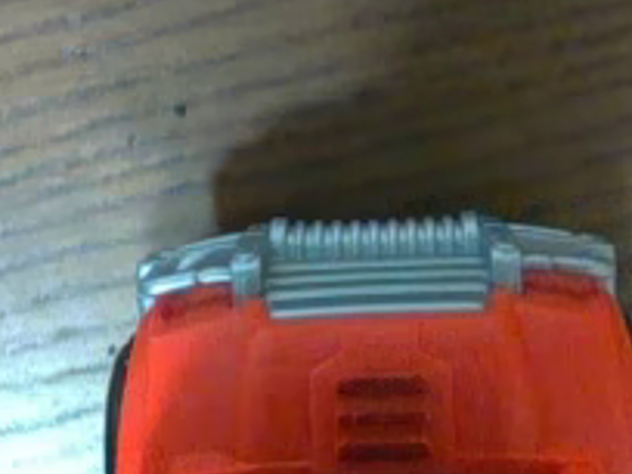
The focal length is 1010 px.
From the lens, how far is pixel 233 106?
0.13 m

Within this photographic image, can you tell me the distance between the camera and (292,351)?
97mm

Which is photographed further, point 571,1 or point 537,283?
point 571,1

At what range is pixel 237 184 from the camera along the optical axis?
0.439ft

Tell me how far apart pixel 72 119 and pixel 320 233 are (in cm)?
4.5

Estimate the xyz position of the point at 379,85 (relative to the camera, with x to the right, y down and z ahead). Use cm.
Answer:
(0.8, -2.0, 13.0)

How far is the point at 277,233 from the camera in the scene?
107 mm

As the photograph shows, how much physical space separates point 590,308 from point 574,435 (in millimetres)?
14

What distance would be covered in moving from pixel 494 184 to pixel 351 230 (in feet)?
0.11

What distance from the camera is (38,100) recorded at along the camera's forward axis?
133mm

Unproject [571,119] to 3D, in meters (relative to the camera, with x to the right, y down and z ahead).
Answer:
(0.033, -0.015, 0.129)

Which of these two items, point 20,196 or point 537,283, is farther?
point 20,196

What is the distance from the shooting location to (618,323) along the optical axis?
101 mm

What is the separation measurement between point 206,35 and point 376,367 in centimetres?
5.5

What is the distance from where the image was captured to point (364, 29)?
0.422ft

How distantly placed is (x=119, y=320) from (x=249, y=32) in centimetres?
4.3

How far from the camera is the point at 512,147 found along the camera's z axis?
0.13 m

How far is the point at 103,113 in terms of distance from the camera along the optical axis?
13.3 centimetres

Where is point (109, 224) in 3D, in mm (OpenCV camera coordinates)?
(-27, -2, 136)

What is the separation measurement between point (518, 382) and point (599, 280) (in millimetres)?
17
